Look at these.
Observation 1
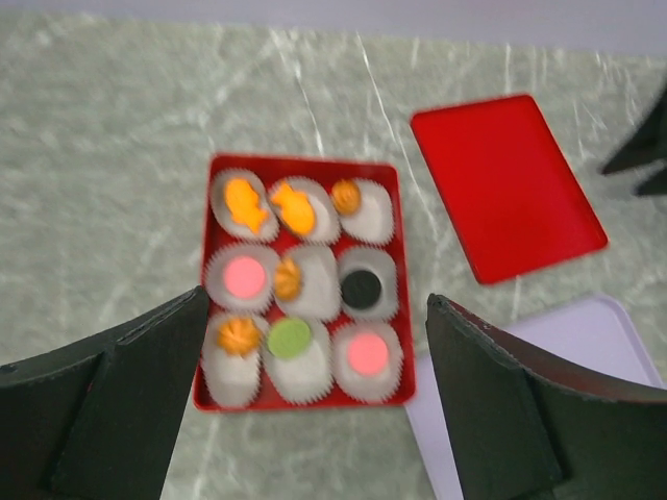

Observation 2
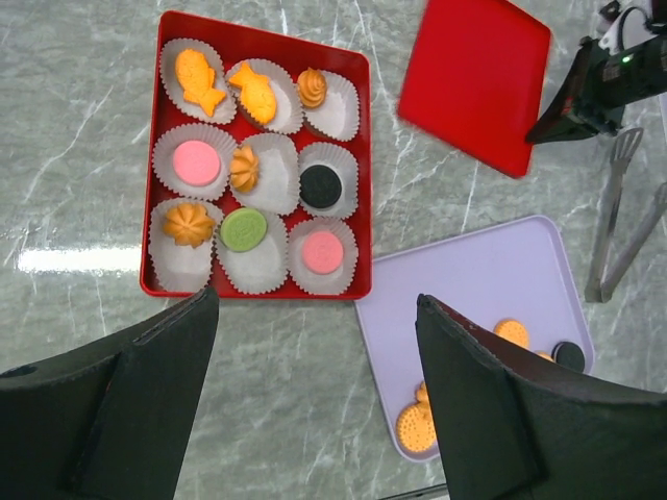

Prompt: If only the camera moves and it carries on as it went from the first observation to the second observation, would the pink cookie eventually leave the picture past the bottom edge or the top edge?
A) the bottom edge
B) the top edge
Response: B) the top edge

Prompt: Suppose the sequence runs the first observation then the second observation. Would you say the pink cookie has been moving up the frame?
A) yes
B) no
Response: A) yes

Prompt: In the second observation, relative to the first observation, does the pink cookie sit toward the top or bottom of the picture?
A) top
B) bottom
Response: A) top

